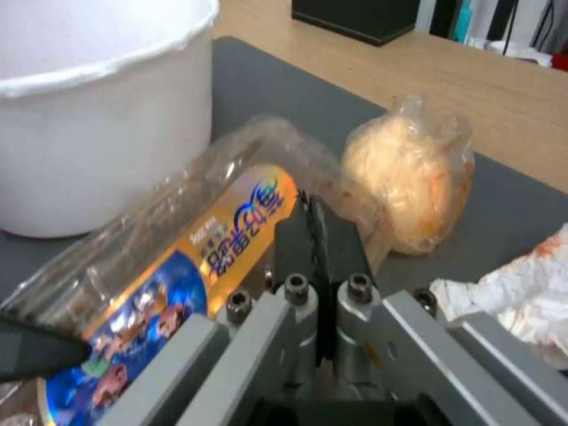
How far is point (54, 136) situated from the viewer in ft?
0.530

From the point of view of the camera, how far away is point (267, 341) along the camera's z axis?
7.1 centimetres

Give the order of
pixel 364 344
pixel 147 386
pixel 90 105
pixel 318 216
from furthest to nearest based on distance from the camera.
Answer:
pixel 90 105, pixel 318 216, pixel 364 344, pixel 147 386

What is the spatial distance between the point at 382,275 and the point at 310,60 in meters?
0.318

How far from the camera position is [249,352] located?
0.068 m

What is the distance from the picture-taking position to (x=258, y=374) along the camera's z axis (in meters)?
0.066

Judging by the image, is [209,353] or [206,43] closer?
[209,353]

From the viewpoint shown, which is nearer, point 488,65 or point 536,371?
point 536,371

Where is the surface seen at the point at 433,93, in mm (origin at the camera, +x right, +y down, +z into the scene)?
(191, -113, 366)

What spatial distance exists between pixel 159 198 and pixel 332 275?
0.536 ft

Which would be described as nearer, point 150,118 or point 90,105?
point 90,105

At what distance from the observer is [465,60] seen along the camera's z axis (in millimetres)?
440

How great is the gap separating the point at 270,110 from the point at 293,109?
26mm

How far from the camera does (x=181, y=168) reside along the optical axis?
0.234 m

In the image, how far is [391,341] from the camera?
78mm

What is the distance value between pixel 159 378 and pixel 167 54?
0.533 feet

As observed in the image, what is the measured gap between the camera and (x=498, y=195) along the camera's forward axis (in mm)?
236

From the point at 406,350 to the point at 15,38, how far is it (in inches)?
14.71

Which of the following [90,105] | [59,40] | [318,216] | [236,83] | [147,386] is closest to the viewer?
[147,386]

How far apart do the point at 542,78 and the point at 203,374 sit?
1.728 feet

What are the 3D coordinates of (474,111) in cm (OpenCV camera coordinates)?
(22.3, -8.8, 33.6)

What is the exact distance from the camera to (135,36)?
31.2cm

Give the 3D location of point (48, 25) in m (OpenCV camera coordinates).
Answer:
(-0.236, -0.138, 0.283)
